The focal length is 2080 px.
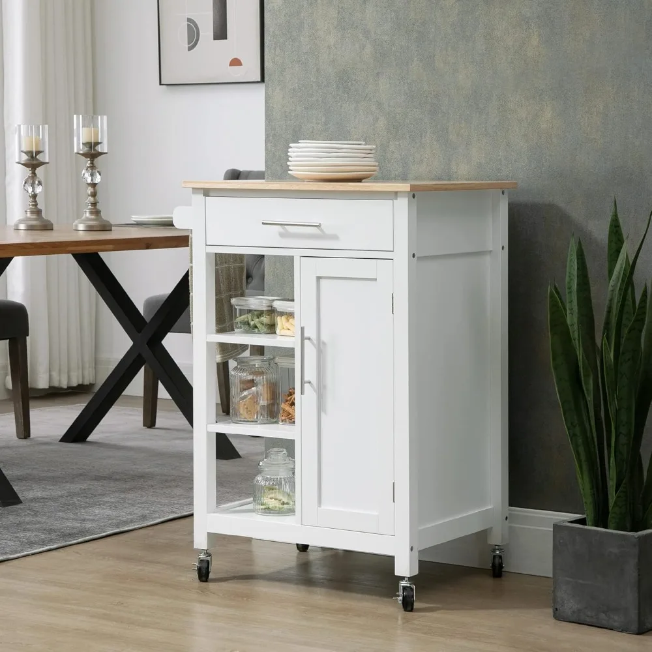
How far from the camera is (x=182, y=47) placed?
29.9ft

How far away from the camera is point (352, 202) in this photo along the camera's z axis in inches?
169

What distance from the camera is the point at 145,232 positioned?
6.98 meters

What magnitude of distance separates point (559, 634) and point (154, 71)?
569 centimetres

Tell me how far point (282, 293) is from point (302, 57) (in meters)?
0.61

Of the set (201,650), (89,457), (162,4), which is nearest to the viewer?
(201,650)

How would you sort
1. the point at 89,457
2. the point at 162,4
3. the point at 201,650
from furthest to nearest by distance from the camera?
the point at 162,4 > the point at 89,457 > the point at 201,650

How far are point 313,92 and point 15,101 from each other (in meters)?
4.15

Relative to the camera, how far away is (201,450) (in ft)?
15.6

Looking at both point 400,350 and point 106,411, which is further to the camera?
point 106,411

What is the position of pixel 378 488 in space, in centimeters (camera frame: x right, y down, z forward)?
(11, 34, 438)

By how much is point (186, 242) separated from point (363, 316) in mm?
2426

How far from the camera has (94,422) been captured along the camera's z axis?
25.1 ft

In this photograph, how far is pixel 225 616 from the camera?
4278 millimetres

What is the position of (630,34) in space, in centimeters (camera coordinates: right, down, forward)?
(67, -64, 456)

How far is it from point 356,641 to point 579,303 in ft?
2.64

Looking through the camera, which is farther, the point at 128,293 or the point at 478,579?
the point at 128,293

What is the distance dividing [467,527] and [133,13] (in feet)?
17.3

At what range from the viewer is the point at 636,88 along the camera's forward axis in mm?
4558

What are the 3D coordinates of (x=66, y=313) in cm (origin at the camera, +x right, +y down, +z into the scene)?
(-118, -5, 949)

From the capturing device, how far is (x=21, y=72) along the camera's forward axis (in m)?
9.10

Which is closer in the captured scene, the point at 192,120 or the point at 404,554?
the point at 404,554

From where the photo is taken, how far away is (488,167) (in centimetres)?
488
